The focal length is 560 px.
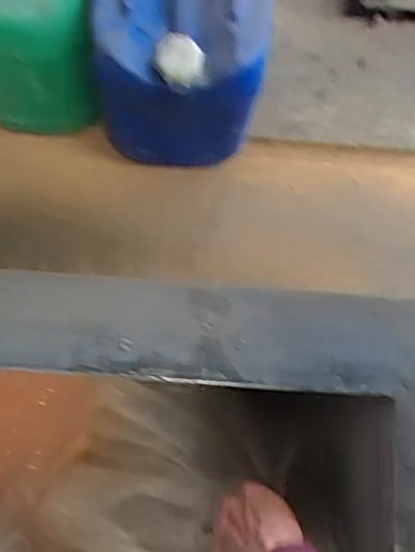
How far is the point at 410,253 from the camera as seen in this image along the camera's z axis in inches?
50.03

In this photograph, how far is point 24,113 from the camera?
1.055m

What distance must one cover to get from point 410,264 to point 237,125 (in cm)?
56.0

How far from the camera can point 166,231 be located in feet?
4.016

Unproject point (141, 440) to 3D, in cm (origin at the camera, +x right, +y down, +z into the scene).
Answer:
(-7.7, 19.2, 64.0)

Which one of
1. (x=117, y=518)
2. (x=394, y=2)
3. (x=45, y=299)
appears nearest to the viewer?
(x=45, y=299)

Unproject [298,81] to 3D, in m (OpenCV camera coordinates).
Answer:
(0.193, -0.418, 1.216)

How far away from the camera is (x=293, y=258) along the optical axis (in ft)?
4.158

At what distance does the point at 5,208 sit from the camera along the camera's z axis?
1.204 meters

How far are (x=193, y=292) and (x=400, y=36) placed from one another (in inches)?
53.19

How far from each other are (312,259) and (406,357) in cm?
85.8

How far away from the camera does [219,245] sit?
4.102 feet

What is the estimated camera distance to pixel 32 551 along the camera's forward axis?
654 millimetres

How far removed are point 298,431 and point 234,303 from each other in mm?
213

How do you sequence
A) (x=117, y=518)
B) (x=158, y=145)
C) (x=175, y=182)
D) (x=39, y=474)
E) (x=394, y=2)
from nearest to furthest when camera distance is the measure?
1. (x=117, y=518)
2. (x=39, y=474)
3. (x=158, y=145)
4. (x=175, y=182)
5. (x=394, y=2)

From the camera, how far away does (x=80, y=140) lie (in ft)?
3.815

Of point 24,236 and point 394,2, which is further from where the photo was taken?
point 394,2

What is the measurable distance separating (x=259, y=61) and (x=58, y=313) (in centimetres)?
54.5

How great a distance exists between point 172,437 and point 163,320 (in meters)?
0.248

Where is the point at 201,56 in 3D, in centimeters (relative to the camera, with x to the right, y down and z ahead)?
(-0.9, -31.5, 80.2)

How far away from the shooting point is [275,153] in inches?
48.36

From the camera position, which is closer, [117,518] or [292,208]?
[117,518]
